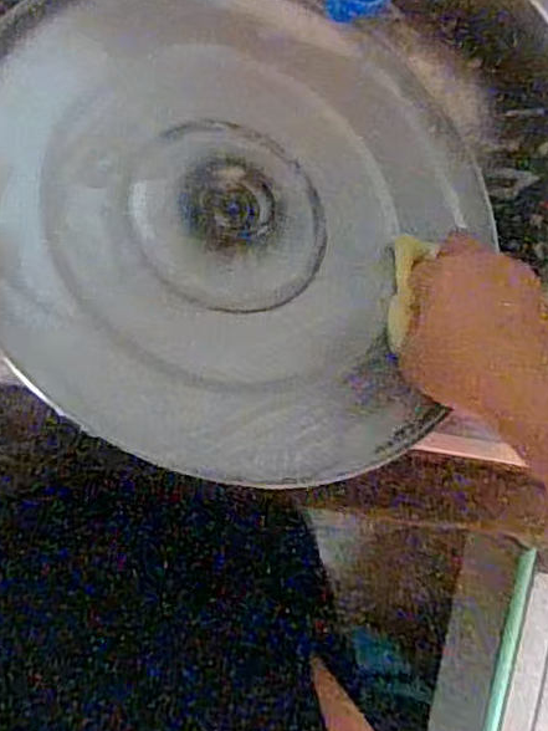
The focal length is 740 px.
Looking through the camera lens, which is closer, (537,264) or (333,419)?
(333,419)

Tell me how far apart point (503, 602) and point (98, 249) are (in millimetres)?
381

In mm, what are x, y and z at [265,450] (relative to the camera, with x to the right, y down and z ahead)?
(-6, 48, 481)

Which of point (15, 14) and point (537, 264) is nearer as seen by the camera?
point (15, 14)

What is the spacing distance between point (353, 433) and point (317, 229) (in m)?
0.15

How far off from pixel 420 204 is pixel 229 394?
226 millimetres

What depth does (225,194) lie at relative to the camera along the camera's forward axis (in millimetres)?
528

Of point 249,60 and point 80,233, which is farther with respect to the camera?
point 249,60

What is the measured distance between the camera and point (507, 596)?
58.2 cm

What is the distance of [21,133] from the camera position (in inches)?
18.73

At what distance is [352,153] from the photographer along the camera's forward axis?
1.918 ft

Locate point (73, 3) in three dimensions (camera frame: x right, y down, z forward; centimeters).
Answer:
(-14.7, -26.7, 50.0)

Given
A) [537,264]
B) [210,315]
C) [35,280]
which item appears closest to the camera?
[35,280]

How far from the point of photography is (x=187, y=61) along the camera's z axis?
0.54m

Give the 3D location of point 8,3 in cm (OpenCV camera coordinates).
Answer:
(-18.3, -24.8, 46.3)

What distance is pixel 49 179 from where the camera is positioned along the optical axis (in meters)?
0.48

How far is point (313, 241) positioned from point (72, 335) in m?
0.20

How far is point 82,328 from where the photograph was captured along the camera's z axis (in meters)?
0.45

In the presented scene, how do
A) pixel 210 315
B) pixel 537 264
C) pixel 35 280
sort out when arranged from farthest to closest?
pixel 537 264 → pixel 210 315 → pixel 35 280

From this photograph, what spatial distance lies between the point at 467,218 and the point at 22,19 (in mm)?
364

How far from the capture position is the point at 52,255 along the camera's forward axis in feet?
1.51

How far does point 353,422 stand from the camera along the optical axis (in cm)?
51.3

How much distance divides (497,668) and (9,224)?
46.2cm
